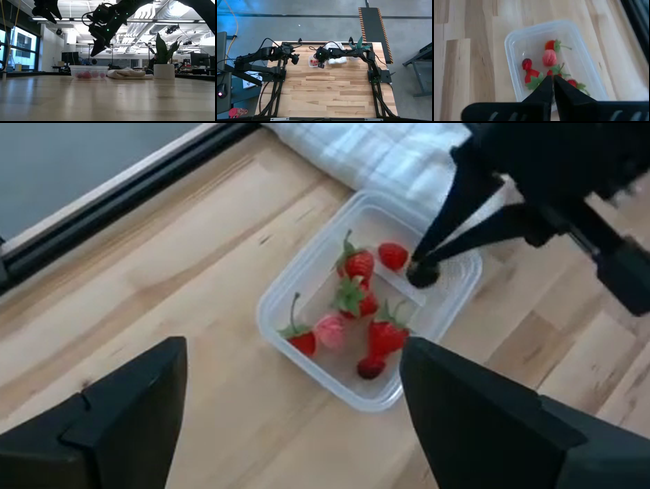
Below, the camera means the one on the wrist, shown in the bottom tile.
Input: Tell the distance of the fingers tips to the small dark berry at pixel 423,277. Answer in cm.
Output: 32.6
